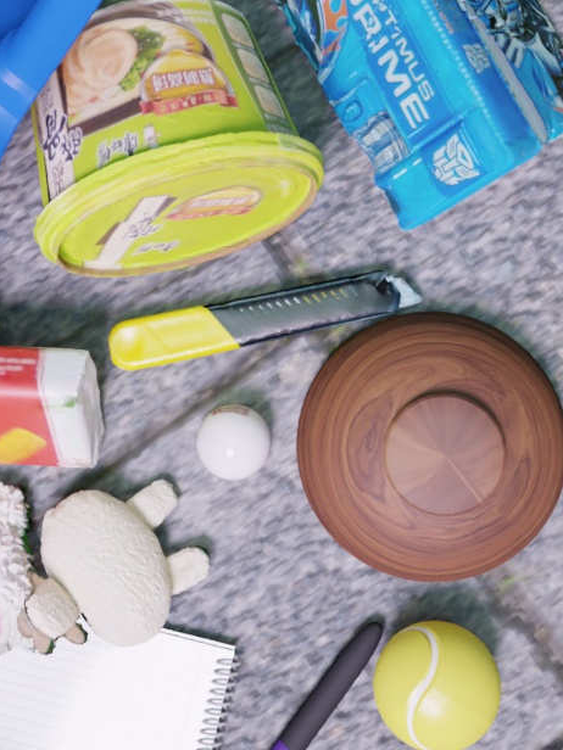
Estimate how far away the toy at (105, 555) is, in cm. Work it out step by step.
Endpoints: (39, 559), (209, 559)
Actual size ≈ 9.0 cm
Size in pixels = 209 - 39 = 170 px
Focal length ≈ 1120 px
Distance from the camera = focal length * actual size / size in pixels = 1120 * 9.0 / 170 = 59.3 cm
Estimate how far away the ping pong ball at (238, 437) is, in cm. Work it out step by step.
Endpoints: (233, 404), (233, 481)
Actual size ≈ 4.1 cm
Size in pixels = 481 - 404 = 77 px
Distance from the camera = focal length * actual size / size in pixels = 1120 * 4.1 / 77 = 59.6 cm
